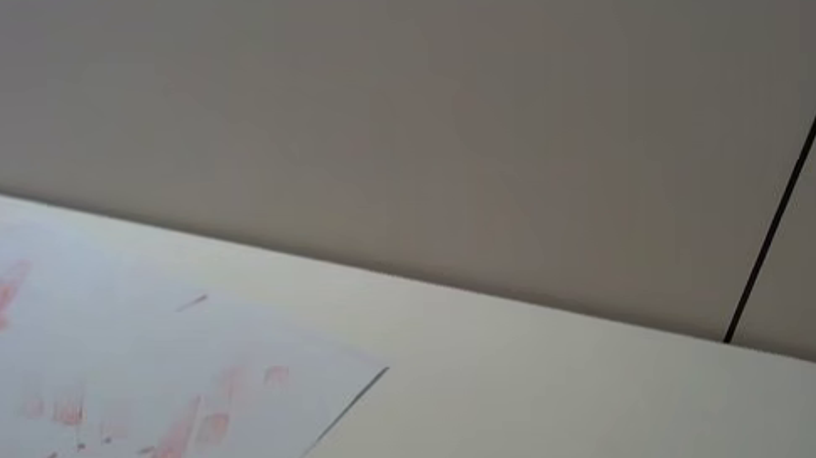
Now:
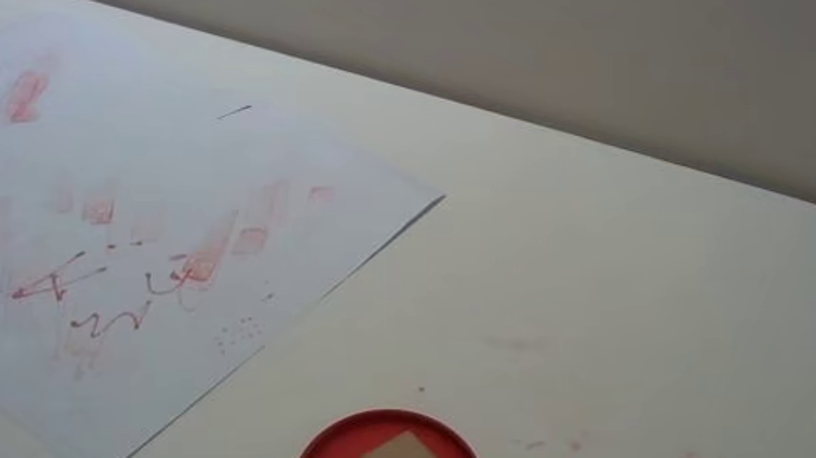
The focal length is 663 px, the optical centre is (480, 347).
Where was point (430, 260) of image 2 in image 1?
[379, 431]
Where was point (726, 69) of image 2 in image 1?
[623, 237]
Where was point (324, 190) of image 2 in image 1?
[278, 372]
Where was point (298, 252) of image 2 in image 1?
[257, 435]
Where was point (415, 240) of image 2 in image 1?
[364, 413]
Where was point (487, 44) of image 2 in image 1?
[417, 227]
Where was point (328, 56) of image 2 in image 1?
[275, 242]
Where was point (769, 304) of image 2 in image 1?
[684, 441]
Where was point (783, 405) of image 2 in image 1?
out of view
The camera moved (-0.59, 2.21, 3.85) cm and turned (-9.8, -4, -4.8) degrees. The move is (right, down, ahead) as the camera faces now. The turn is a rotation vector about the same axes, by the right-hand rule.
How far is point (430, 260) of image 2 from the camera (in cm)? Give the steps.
Match in image 1: (379, 431)
Lens distortion: small
With the camera's turn undone = (379, 431) rotated by (9.8, 4, 4.8) degrees = (425, 310)
Shift in y = 310 - 260 = 50 px
Pixels from centre = 310 - 347 = -37 px
Depth = (focal length * move down - pixels from centre * move ahead) / shift = (663 * 2.21 - (-37) * 3.85) / 50 = (1465.23 - (-142.45)) / 50 = 1607.68 / 50 = 32.2 cm
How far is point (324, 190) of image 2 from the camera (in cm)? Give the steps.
Match in image 1: (278, 372)
Lens distortion: small
With the camera's turn undone = (278, 372) rotated by (9.8, 4, 4.8) degrees = (329, 244)
Shift in y = 244 - 190 = 54 px
Pixels from centre = 244 - 347 = -103 px
Depth = (focal length * move down - pixels from centre * move ahead) / shift = (663 * 2.21 - (-103) * 3.85) / 54 = (1465.23 - (-396.55)) / 54 = 1861.78 / 54 = 34.5 cm
